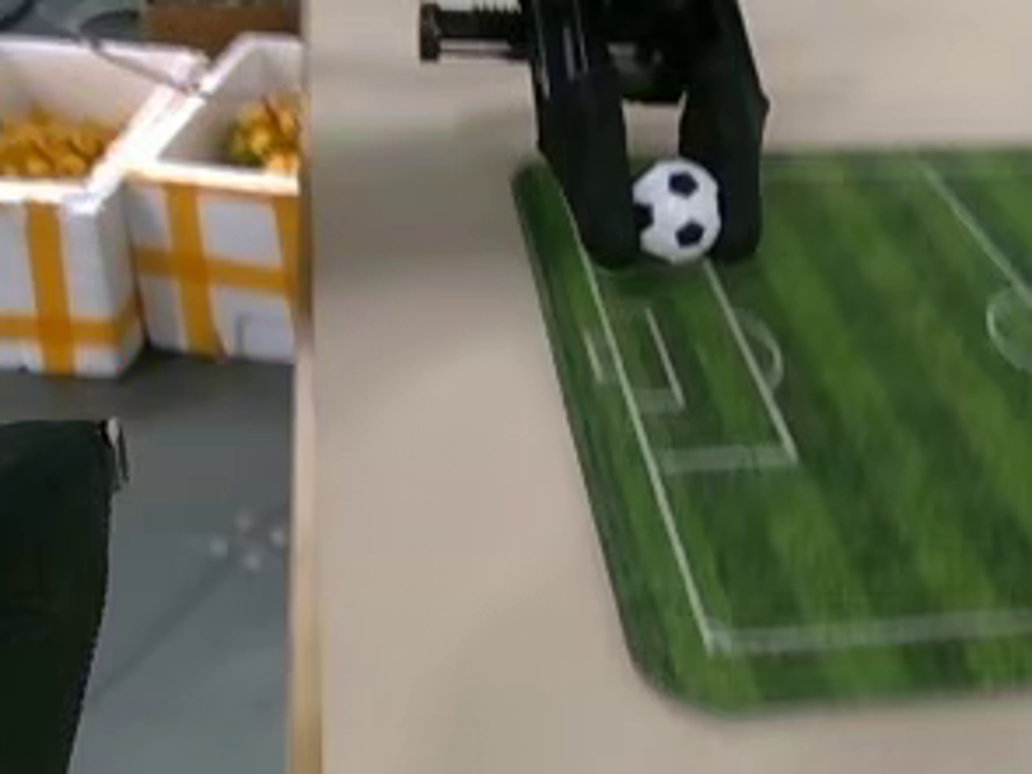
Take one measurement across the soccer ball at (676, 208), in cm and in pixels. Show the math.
Actual span ≈ 2.2 cm
Opposite edges: (676, 159), (676, 260)
Span in pixels = 260 - 159 = 101 px
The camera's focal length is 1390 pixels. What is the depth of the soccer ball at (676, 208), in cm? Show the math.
Depth = focal length · actual span / span in pixels = 1390 · 2.2 / 101 = 30.3 cm
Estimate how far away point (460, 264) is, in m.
0.339
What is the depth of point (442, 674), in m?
0.227
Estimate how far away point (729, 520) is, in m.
0.259
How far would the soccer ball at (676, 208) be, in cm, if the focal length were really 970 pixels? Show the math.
Depth = focal length · actual span / span in pixels = 970 · 2.2 / 101 = 21.1 cm
